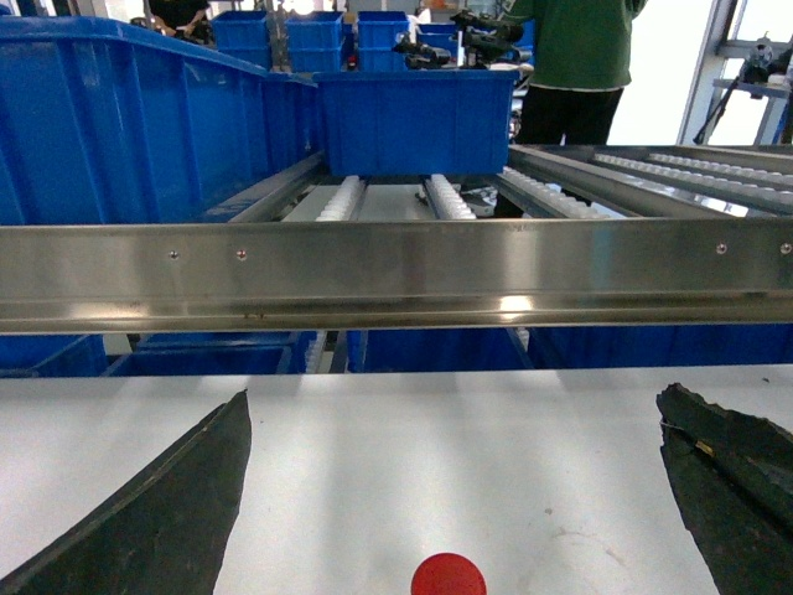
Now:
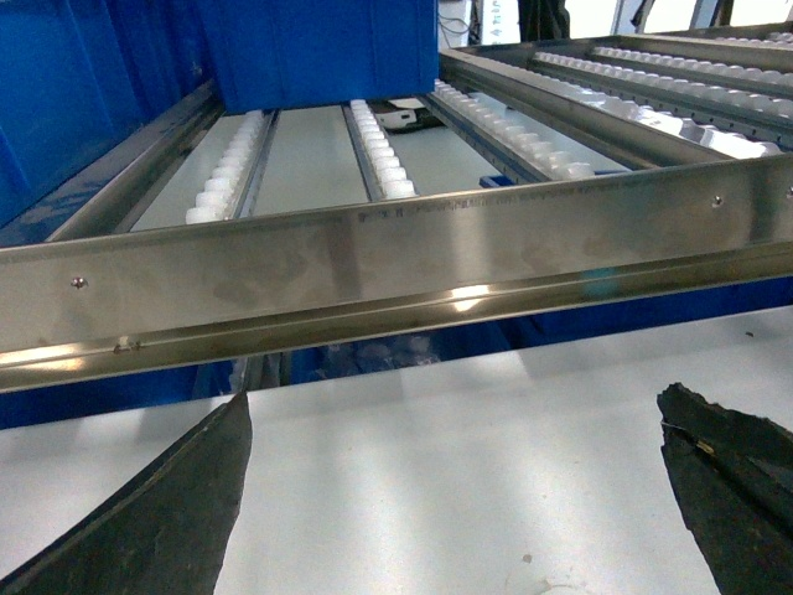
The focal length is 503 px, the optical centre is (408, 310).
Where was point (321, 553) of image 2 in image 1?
[381, 486]
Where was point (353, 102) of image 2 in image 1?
[434, 175]
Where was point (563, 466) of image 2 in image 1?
[585, 454]
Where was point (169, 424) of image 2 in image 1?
[264, 386]
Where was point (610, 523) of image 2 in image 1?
[621, 497]
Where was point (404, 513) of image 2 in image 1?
[449, 469]
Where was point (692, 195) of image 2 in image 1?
[699, 240]
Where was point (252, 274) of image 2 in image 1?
[359, 262]
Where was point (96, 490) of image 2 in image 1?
hidden
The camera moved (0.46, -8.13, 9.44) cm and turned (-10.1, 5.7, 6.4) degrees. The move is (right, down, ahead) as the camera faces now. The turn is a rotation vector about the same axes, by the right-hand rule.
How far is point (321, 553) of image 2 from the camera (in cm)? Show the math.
Same point in image 1: (381, 486)
Lens distortion: small
Without the rotation = (381, 486) rotated by (10.1, -5.7, -6.4) degrees = (347, 397)
Parallax in y = 397 - 553 = -156 px
Pixels from centre = 397 - 310 = 87 px
Depth = (focal length × move down - pixels from centre × move ahead) / parallax = (503 × (-8.13) - 87 × 9.44) / (-156) = (-4089.39 - 821.28) / (-156) = -4910.67 / (-156) = 31.5 cm
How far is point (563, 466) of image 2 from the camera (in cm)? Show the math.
Same point in image 1: (585, 454)
Lens distortion: small
Without the rotation = (585, 454) rotated by (10.1, -5.7, -6.4) degrees = (535, 343)
Parallax in y = 343 - 466 = -123 px
Pixels from centre = 343 - 310 = 33 px
Depth = (focal length × move down - pixels from centre × move ahead) / parallax = (503 × (-8.13) - 33 × 9.44) / (-123) = (-4089.39 - 311.52) / (-123) = -4400.91 / (-123) = 35.8 cm
